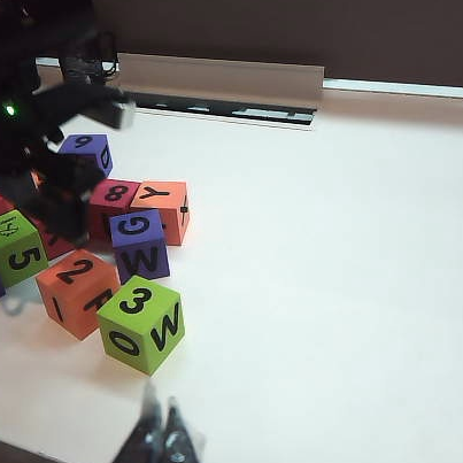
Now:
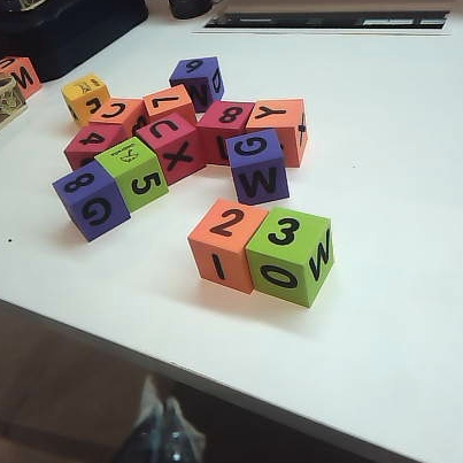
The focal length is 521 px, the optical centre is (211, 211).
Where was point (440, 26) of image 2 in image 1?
[308, 123]
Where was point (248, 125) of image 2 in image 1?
[133, 205]
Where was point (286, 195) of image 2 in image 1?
[167, 274]
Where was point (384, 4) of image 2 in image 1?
[262, 97]
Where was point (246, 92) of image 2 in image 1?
[134, 171]
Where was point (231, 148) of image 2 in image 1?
[114, 227]
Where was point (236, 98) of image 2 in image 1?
[123, 176]
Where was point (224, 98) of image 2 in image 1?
[111, 175]
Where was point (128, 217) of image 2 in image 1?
[2, 293]
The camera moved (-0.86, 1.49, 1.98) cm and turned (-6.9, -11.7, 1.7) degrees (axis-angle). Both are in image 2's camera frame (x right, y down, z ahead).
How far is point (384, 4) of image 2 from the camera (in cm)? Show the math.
Same point in image 1: (262, 97)
Lens distortion: small
Without the rotation = (262, 97) rotated by (6.9, 11.7, -1.7) degrees = (372, 19)
Disparity in y = 19 - 4 = 15 px
Pixels from centre = 19 - 211 = -192 px
Depth = (focal length * move down - pixels from centre * move ahead) / disparity = (521 * 1.49 - (-192) * 1.98) / 15 = (776.29 - (-380.16)) / 15 = 1156.45 / 15 = 77.1 cm
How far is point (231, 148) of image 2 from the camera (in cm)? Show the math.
Same point in image 1: (114, 227)
Lens distortion: small
Without the rotation = (114, 227) rotated by (6.9, 11.7, -1.7) degrees = (221, 165)
Disparity in y = 165 - 148 = 17 px
Pixels from centre = 165 - 211 = -46 px
Depth = (focal length * move down - pixels from centre * move ahead) / disparity = (521 * 1.49 - (-46) * 1.98) / 17 = (776.29 - (-91.08)) / 17 = 867.37 / 17 = 51.0 cm
